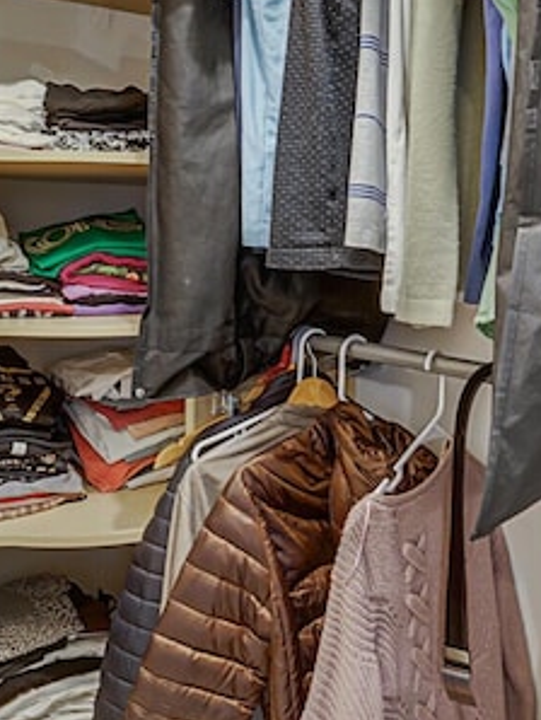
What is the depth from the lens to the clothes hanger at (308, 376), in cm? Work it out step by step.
Edge pixels: (315, 328), (311, 408)
Physical size across the line of sight ≈ 10.3 cm
Size in pixels = √((315 − 311)² + (408 − 328)²) = 80 px
Focal length ≈ 860 px
Depth = focal length × physical size ÷ size in pixels = 860 × 10.3 ÷ 80 = 110.7 cm
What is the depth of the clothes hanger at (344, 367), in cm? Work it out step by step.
Edge pixels: (355, 334), (338, 402)
Physical size across the line of sight ≈ 8.5 cm
Size in pixels = √((355 − 338)² + (402 − 334)²) = 70 px
Depth = focal length × physical size ÷ size in pixels = 860 × 8.5 ÷ 70 = 104.4 cm
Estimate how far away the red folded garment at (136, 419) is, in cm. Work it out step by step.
Edge pixels: (73, 420), (185, 420)
Physical size across the line of sight ≈ 19.2 cm
Size in pixels = 185 − 73 = 112 px
Depth = focal length × physical size ÷ size in pixels = 860 × 19.2 ÷ 112 = 147.4 cm
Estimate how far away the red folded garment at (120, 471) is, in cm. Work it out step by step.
Edge pixels: (71, 435), (155, 463)
Physical size across the line of sight ≈ 15.0 cm
Size in pixels = √((155 − 71)² + (463 − 435)²) = 89 px
Depth = focal length × physical size ÷ size in pixels = 860 × 15.0 ÷ 89 = 144.9 cm
